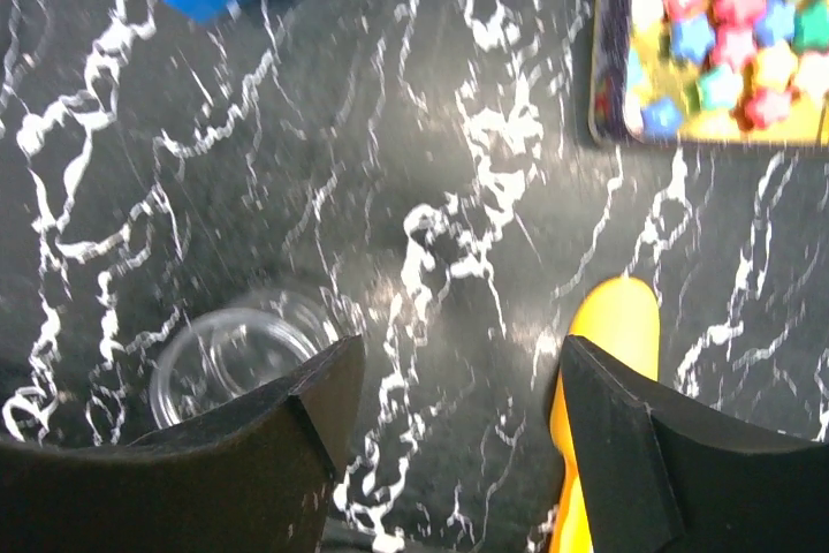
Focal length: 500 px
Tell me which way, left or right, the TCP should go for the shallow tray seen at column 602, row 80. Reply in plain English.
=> To line up with the shallow tray seen at column 602, row 80, the gripper must shift right.
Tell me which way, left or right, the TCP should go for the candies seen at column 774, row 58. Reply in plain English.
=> To line up with the candies seen at column 774, row 58, the gripper must shift right.
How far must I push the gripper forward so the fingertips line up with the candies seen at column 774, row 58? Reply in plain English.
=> Along the gripper's pointing direction, the candies seen at column 774, row 58 lies ahead of the fingertips by 17.4 centimetres.
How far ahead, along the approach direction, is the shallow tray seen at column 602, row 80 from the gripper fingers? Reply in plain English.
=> To be level with the shallow tray seen at column 602, row 80, the gripper must still advance 16.0 centimetres.
